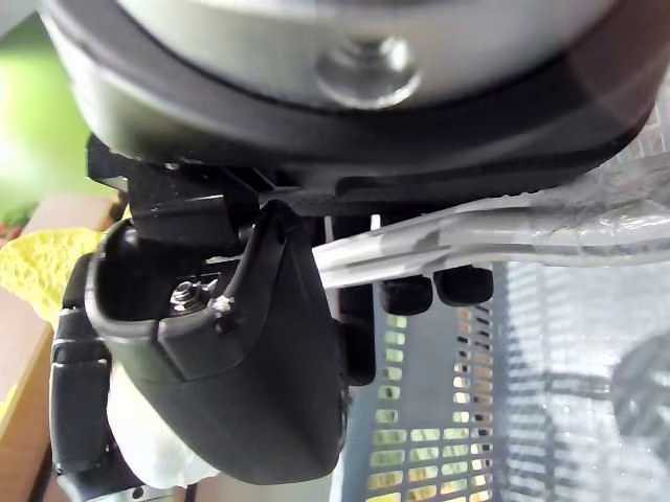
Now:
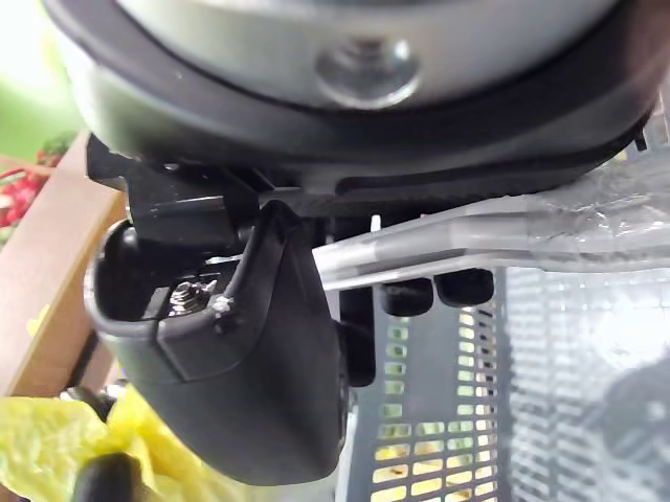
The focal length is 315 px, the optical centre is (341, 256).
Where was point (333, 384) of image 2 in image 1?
on the gripper
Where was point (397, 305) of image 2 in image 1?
on the gripper
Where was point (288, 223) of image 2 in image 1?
on the gripper
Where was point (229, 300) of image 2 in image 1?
on the gripper
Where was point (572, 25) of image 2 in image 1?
on the gripper
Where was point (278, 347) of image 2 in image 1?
on the gripper
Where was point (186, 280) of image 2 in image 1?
on the gripper
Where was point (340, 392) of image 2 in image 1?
on the gripper
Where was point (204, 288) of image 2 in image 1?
on the gripper
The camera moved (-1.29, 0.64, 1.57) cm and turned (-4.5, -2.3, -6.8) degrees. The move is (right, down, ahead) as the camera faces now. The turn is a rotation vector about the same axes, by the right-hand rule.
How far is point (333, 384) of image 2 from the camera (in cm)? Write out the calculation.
Same point in image 1: it moves with the camera, so can't triangulate
Depth: about 7.8 cm
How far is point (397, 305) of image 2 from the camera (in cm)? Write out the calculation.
Same point in image 1: it moves with the camera, so can't triangulate
Depth: about 13.0 cm
